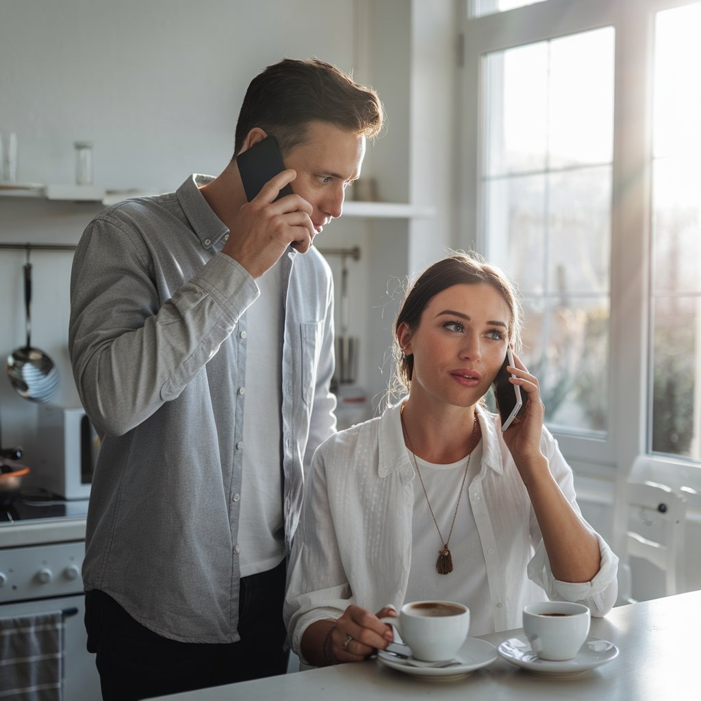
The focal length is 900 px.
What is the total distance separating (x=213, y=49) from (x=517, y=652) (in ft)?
8.16

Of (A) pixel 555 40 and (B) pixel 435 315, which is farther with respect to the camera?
(A) pixel 555 40

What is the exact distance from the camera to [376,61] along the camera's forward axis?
334 centimetres

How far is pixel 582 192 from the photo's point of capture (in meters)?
2.88

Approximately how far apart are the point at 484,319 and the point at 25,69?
74.2 inches

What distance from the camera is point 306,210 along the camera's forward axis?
1.40 meters

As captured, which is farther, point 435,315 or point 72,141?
point 72,141

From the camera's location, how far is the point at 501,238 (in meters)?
3.20

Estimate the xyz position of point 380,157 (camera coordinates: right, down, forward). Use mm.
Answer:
(112, -724, 3357)

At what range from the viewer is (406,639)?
1093 mm

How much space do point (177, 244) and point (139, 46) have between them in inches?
67.9

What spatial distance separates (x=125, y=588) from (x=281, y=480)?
312 millimetres

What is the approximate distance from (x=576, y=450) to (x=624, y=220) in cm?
74

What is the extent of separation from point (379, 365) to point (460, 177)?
2.48 ft

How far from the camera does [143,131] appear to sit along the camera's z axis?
296 centimetres

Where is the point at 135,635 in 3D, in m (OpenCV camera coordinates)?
(-0.34, 0.45, 1.43)

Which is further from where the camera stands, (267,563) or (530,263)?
(530,263)

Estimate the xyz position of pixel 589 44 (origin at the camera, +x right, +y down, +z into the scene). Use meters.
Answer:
(0.75, -0.97, 2.83)

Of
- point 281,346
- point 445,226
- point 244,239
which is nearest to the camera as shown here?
point 244,239

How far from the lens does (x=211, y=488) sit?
4.72ft

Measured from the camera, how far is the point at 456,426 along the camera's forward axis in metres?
1.62

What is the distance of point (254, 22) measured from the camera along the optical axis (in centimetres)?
314

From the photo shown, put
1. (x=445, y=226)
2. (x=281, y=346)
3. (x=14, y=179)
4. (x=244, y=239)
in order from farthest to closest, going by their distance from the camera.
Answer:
(x=445, y=226) > (x=14, y=179) > (x=281, y=346) > (x=244, y=239)
